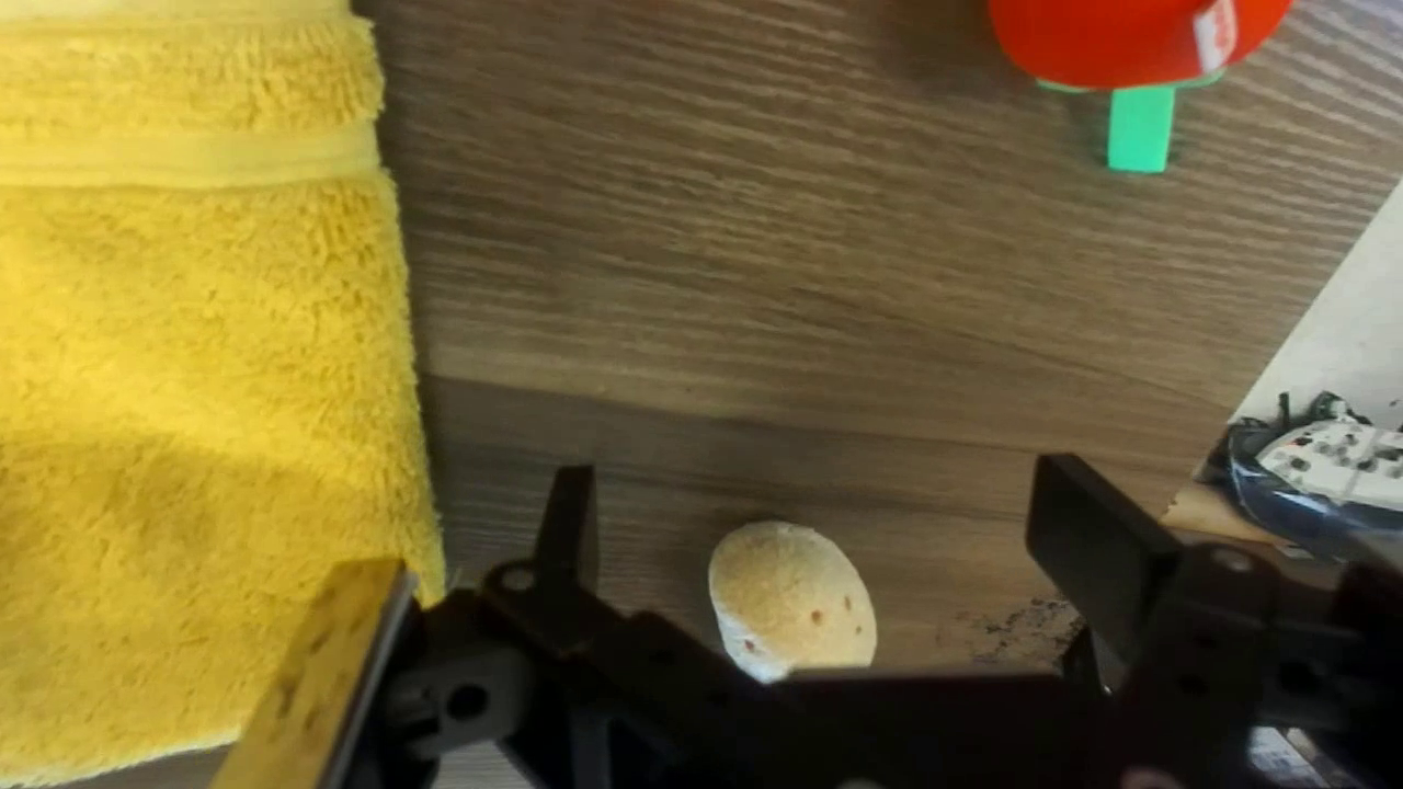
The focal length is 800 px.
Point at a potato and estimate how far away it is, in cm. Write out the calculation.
Location: (793, 596)
Edges: (713, 610), (865, 585)
Apparent size = sqrt((865 - 713)**2 + (610 - 585)**2) = 154 px
True size ~ 4.2 cm
Distance from the camera = focal length * true size / apparent size = 800 * 4.2 / 154 = 21.8 cm
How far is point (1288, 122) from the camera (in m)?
0.18
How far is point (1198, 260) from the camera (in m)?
0.20
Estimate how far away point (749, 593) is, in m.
0.21
